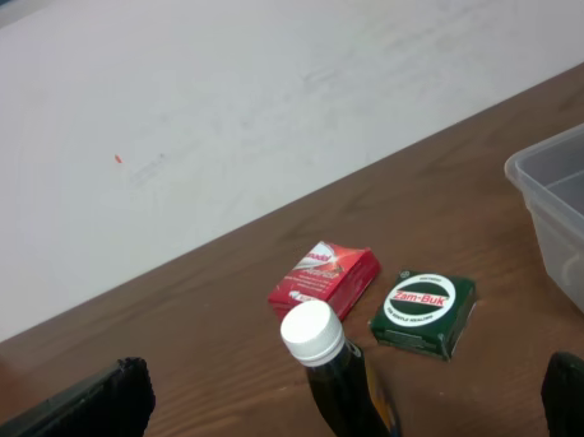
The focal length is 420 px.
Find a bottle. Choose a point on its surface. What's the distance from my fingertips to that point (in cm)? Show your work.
Where the fingertips would meet: at (332, 376), depth ≈ 9.5 cm
Bottle: at (355, 407), depth ≈ 22.4 cm
Ahead = object depth − fingertip depth = 22.4 − 9.5 = 12.9 cm
Right of the fingertips ≈ 1.1 cm
Down from the fingertips ≈ 6.2 cm
Total distance = √(ahead² + right² + down²) = √(12.9² + 1.1² + 6.2²) = 14.4 cm
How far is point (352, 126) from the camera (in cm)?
61.2
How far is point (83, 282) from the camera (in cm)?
65.7
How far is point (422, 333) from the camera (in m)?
0.297
